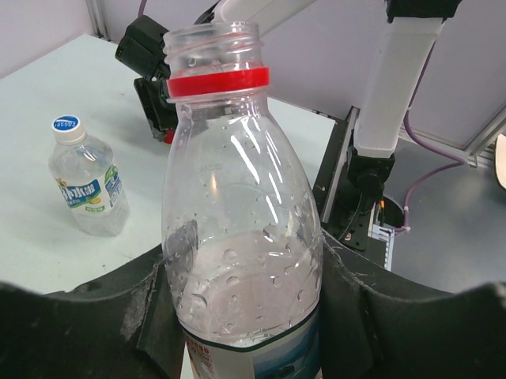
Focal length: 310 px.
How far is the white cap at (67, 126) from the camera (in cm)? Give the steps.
Real span ≈ 3.3 cm
Edge pixels: (64, 115), (73, 143)
Apparent span = √((73 - 64)² + (143 - 115)²) = 29 px
Depth = focal length × real span / apparent span = 310 × 3.3 / 29 = 35.3 cm
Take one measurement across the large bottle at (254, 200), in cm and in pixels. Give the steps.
Real span ≈ 4.9 cm
Edge pixels: (163, 200), (314, 200)
Apparent span = 314 - 163 = 151 px
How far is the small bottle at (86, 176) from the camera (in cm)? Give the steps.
Real span ≈ 7.1 cm
Edge pixels: (60, 190), (113, 163)
Apparent span = √((113 - 60)² + (190 - 163)²) = 59 px
Depth = focal length × real span / apparent span = 310 × 7.1 / 59 = 37.3 cm
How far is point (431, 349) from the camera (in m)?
0.047
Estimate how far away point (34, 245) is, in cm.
44.2
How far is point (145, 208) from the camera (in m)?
0.512
